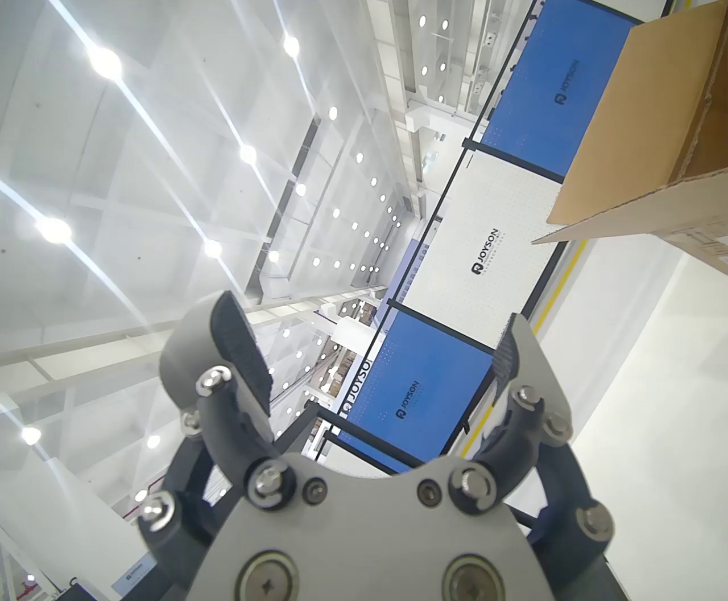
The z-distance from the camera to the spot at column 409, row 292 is 235cm.
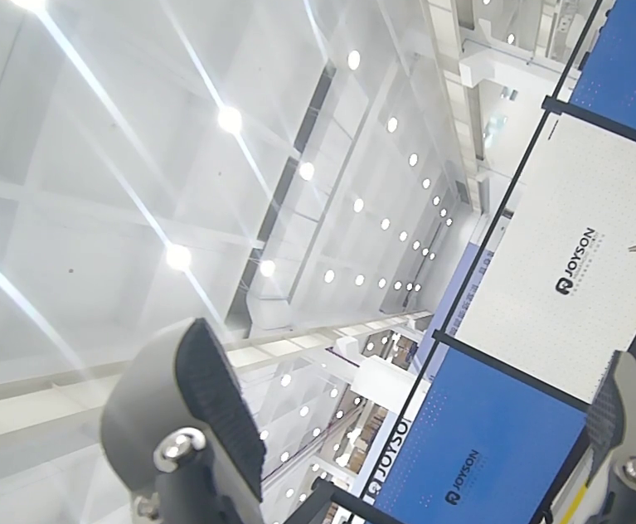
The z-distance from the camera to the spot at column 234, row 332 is 1194cm.
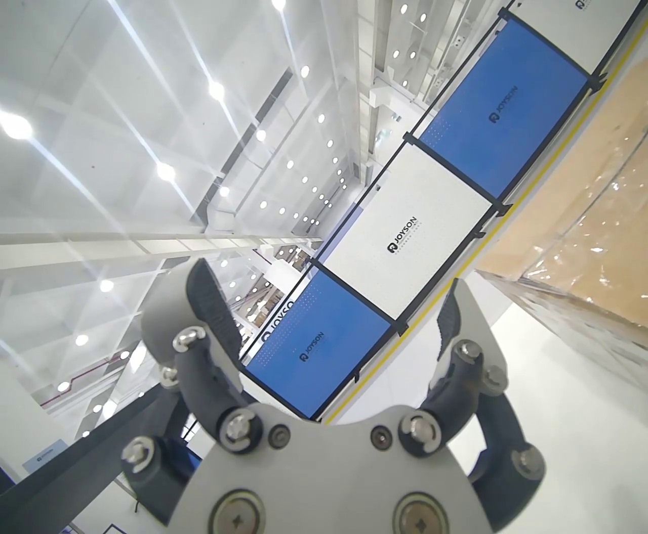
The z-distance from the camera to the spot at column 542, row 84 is 197cm.
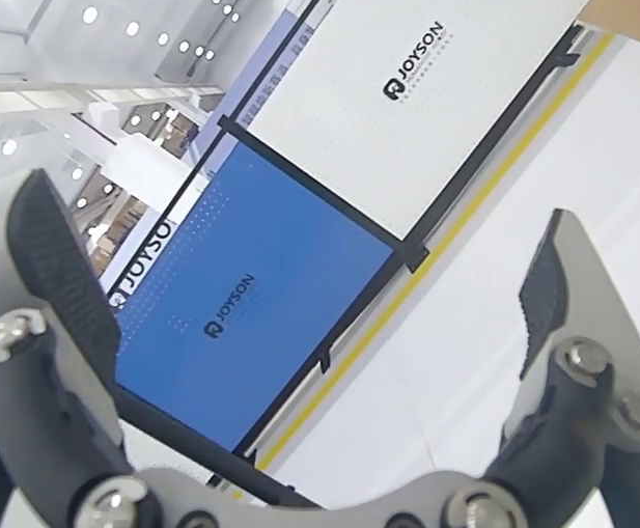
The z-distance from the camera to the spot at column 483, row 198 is 225cm.
